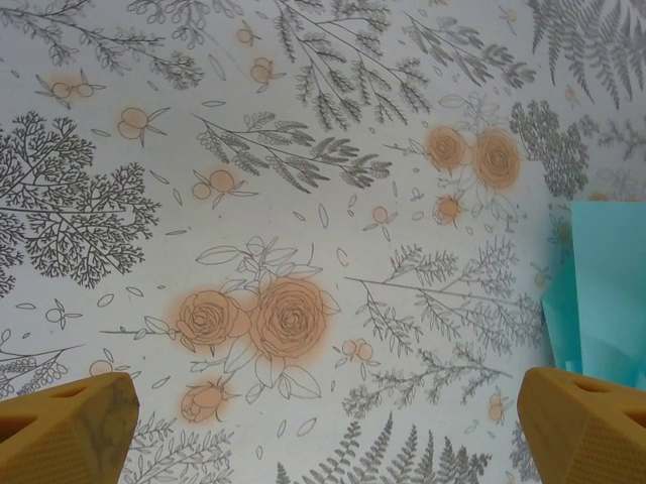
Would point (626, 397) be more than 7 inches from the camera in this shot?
No

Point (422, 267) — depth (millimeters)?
Its depth is about 238 millimeters.

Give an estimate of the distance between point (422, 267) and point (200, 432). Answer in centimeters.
roughly 14.9 centimeters

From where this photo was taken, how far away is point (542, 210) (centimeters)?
Around 27.7 centimeters.

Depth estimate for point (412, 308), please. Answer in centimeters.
23.4 centimeters or so.

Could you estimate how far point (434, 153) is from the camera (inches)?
The depth is 9.6 inches.

